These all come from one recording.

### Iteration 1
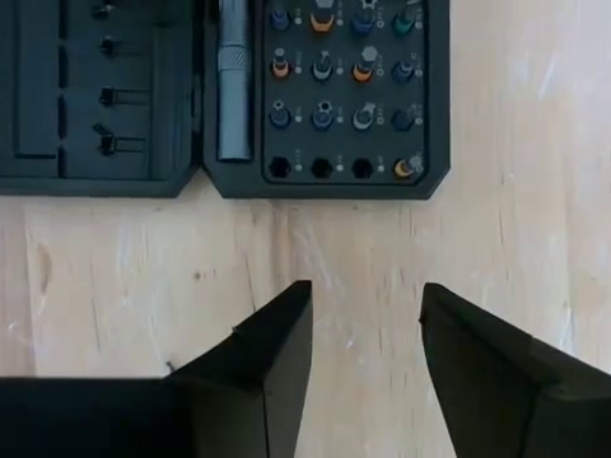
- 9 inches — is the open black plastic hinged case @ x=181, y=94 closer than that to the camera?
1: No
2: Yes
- 2
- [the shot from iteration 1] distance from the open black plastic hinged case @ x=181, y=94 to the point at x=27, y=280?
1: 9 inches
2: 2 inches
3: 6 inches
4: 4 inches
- 4

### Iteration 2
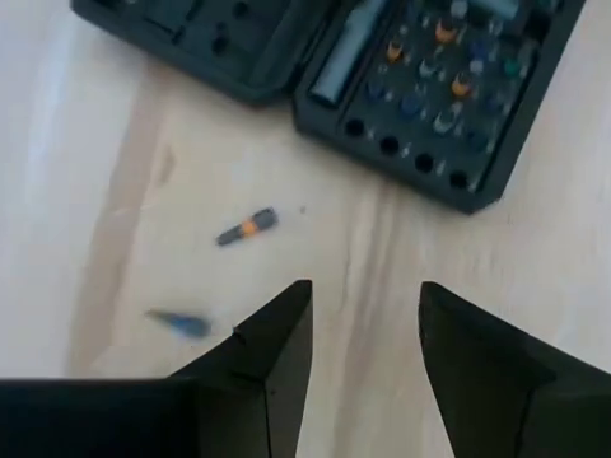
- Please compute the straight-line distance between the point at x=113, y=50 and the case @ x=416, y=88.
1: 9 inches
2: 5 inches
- 2
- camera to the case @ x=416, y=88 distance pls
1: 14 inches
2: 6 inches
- 2
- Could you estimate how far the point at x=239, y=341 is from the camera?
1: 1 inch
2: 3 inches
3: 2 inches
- 2
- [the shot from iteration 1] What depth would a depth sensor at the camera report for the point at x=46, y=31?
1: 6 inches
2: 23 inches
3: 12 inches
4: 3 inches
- 1
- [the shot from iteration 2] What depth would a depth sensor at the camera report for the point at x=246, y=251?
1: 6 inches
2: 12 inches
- 1
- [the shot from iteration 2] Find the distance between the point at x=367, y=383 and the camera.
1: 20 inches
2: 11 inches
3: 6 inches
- 3
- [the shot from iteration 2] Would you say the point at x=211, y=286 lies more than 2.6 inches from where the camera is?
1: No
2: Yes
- 2
